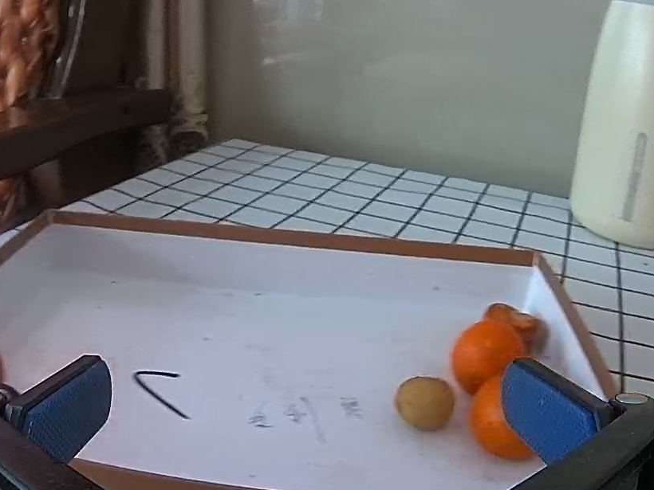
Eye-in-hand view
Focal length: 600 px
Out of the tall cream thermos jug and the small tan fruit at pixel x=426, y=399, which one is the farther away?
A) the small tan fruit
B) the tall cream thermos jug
B)
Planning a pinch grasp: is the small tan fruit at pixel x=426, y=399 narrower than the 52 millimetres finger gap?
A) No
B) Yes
B)
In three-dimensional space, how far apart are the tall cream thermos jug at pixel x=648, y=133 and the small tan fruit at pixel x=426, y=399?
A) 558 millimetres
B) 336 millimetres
B)
